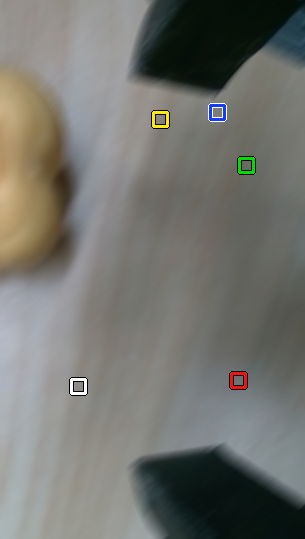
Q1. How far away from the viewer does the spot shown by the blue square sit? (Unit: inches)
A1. 5.3

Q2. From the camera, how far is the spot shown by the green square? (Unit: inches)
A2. 5.3

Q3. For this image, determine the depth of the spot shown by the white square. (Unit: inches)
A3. 4.6

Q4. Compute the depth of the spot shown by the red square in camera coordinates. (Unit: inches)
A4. 5.0

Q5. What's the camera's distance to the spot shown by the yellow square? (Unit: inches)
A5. 5.2

